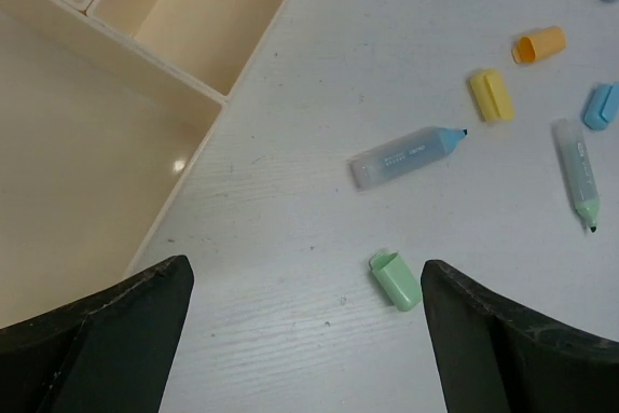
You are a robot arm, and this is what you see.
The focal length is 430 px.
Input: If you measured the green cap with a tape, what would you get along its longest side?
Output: 4.8cm
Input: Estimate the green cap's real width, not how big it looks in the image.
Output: 2.5cm
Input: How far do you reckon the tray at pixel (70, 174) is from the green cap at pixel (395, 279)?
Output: 22.0cm
